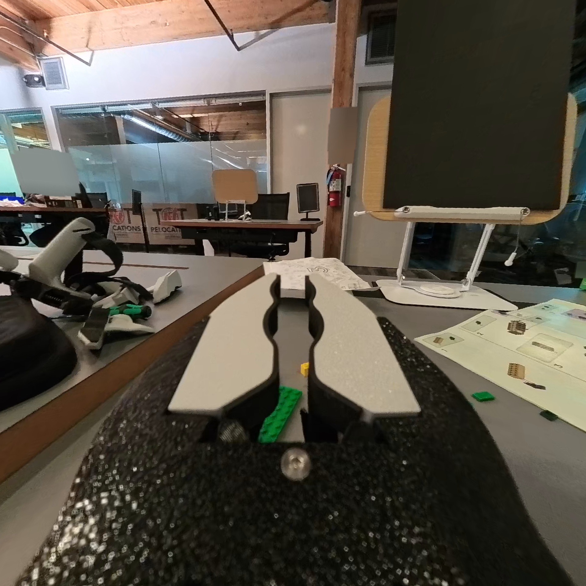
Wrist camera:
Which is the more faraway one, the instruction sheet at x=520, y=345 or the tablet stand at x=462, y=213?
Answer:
The tablet stand is farther.
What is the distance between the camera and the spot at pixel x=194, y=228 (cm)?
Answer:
About 198cm from the camera.
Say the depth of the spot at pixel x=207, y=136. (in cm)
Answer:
382cm or so.
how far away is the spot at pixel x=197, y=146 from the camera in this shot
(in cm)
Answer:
388cm from the camera.
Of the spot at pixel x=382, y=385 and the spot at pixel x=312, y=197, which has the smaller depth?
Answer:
The spot at pixel x=382, y=385 is nearer the lens.
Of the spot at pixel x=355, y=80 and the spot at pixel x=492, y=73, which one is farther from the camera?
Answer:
The spot at pixel x=355, y=80, I'd say.
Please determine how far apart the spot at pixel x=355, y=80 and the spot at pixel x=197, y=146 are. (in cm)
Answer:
Around 246cm, point to point.
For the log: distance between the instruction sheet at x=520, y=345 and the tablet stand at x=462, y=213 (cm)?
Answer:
My estimate is 24cm.
